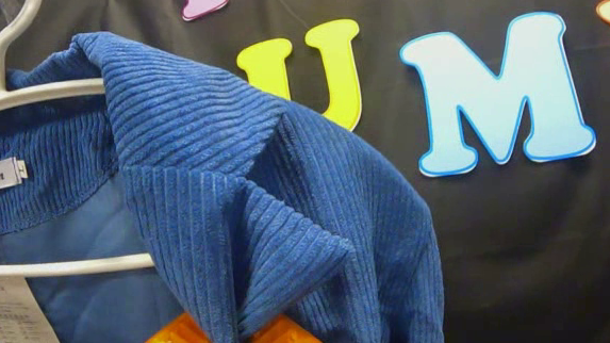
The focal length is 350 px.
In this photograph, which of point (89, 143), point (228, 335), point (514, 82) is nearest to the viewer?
point (228, 335)

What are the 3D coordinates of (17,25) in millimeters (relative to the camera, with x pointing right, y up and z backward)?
(-136, 80, -107)

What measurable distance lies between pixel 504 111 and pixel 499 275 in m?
0.368

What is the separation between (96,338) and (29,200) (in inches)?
3.74

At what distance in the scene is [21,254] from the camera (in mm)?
130

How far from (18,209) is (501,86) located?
28.80 inches

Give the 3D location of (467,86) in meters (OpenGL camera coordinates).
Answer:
(0.335, 0.178, -0.613)

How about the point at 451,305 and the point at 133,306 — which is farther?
the point at 451,305

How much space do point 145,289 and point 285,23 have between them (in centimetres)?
77.9

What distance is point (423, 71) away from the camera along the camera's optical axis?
64.9cm

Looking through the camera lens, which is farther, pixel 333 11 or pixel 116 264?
pixel 333 11

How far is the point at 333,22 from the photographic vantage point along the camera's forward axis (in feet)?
2.346

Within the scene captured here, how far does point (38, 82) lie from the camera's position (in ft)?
0.385

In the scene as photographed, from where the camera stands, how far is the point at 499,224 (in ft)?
1.996

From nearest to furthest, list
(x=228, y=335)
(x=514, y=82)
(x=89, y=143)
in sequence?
1. (x=228, y=335)
2. (x=89, y=143)
3. (x=514, y=82)

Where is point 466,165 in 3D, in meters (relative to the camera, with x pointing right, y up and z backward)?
(0.330, 0.006, -0.639)

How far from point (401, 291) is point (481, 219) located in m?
0.560

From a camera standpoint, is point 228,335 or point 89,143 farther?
point 89,143

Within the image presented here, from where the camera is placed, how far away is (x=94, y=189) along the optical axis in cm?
14.0

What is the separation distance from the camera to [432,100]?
2.136ft

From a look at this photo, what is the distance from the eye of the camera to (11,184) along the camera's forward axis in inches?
4.89

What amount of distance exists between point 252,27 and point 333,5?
0.736ft

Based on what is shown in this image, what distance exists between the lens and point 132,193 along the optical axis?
0.102 m
